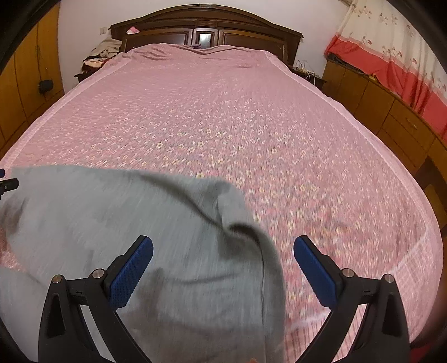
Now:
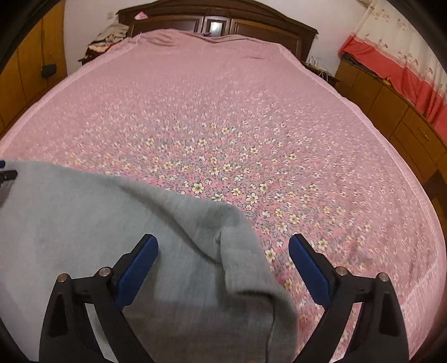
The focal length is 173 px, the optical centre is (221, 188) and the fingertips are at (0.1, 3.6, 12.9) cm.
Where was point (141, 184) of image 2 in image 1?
[158, 173]
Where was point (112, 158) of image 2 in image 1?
[129, 158]
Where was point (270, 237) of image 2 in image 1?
[256, 206]
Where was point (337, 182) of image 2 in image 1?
[314, 168]
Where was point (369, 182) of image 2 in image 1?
[344, 166]
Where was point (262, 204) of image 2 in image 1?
[248, 184]
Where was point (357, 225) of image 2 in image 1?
[330, 197]
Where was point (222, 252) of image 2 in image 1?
[220, 214]
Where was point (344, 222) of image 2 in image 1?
[317, 196]
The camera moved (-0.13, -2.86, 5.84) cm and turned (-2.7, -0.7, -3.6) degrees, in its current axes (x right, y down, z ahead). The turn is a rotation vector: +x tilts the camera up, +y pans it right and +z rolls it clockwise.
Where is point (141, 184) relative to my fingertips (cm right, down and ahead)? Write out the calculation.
In image 1: (158, 173)
Lens distortion: small
Without the rotation = (158, 173) rotated by (2.7, 0.7, 3.6) degrees = (161, 161)
Shift in y = 161 - 184 = -23 px
Pixels from centre = 161 - 188 = -27 px
Depth = (focal length * move down - pixels from centre * move ahead) / shift = (173 * (-2.86) - (-27) * 5.84) / (-23) = (-494.78 - (-157.68)) / (-23) = -337.1 / (-23) = 14.7 cm
Right of the camera ≈ -7.3 cm
Down from the camera ≈ -0.3 cm
From the fingertips = (right, down, depth) - fingertips = (-7.3, -0.3, 14.7) - (0.1, 3.6, 12.9) = (-7.4, -3.9, 1.8) cm
Between the fingers? no
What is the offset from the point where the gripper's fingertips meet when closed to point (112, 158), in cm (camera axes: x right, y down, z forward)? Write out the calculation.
In image 1: (129, 158)
Lens distortion: too large to triangulate
Depth ≈ 17.8 cm
Right of the camera ≈ -13.3 cm
Down from the camera ≈ -3.6 cm
From the fingertips = (right, down, depth) - fingertips = (-13.3, -3.6, 17.8) - (0.1, 3.6, 12.9) = (-13.4, -7.2, 4.9) cm
Between the fingers? no
